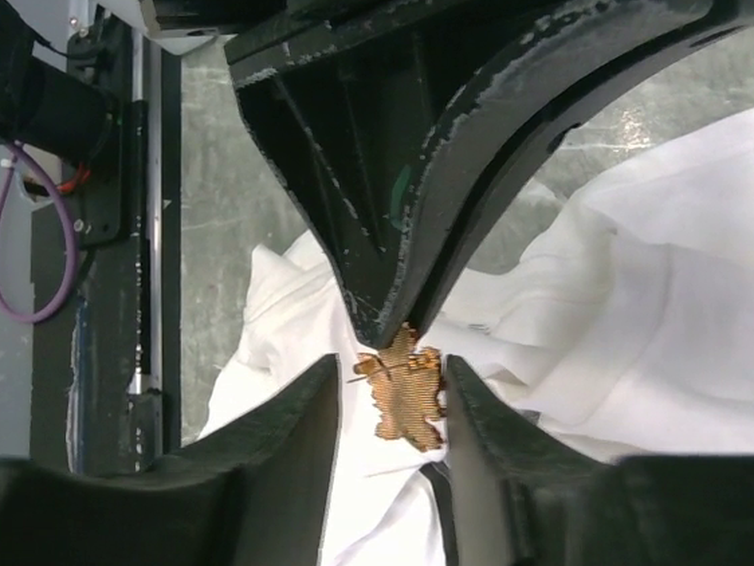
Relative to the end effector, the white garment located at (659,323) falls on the right.
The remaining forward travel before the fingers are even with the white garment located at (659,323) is 4 centimeters.
